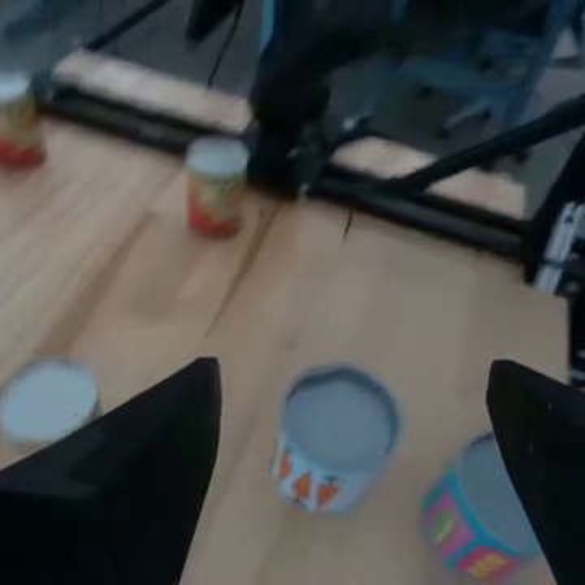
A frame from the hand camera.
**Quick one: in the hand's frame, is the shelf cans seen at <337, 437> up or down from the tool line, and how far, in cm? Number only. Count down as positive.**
10.9

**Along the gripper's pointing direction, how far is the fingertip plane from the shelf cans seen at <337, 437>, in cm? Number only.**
13.9

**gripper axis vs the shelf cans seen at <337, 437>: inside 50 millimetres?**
no

